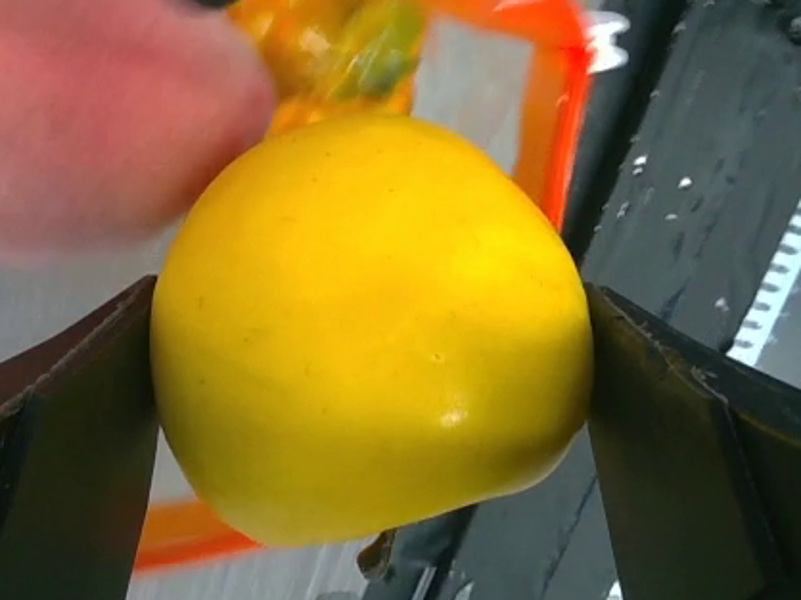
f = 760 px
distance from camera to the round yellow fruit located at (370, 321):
11 centimetres
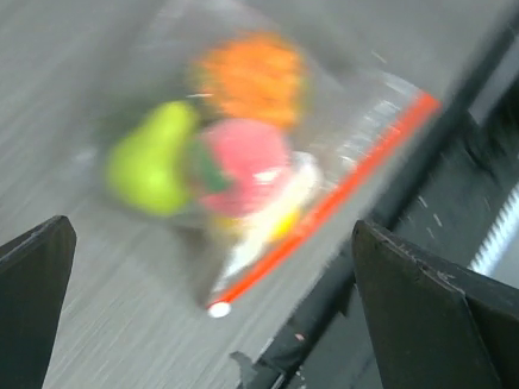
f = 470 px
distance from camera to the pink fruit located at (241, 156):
33 centimetres
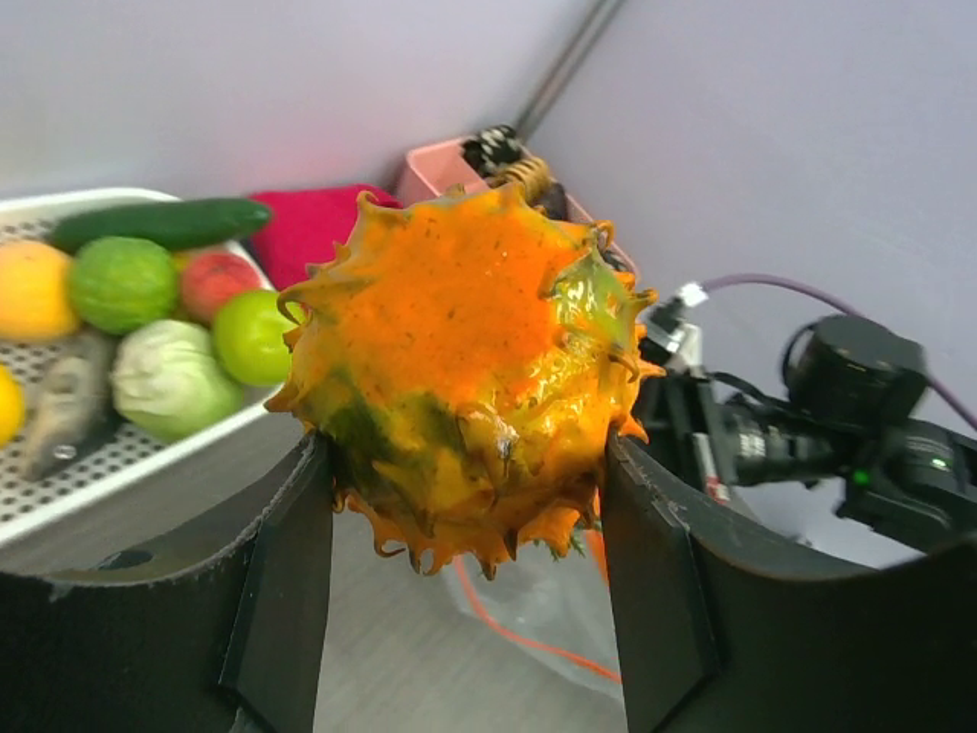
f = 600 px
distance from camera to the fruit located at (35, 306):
43 centimetres
